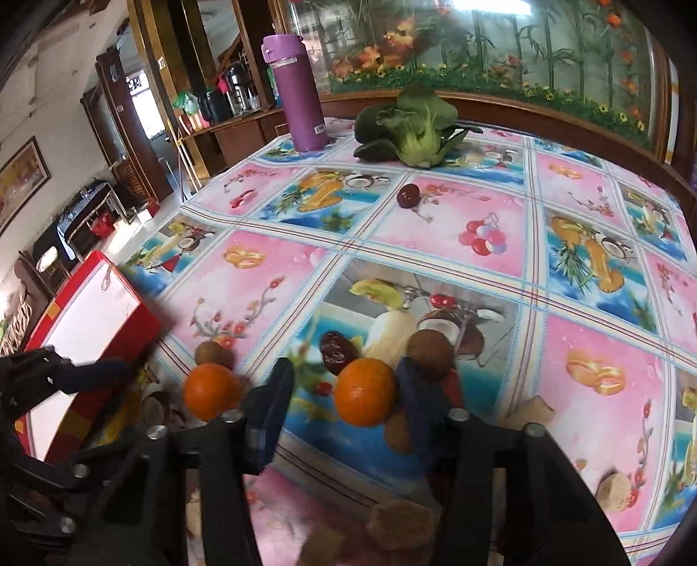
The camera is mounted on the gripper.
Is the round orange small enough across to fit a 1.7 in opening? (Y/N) Y
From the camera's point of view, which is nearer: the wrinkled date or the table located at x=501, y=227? wrinkled date
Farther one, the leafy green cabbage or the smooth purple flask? smooth purple flask
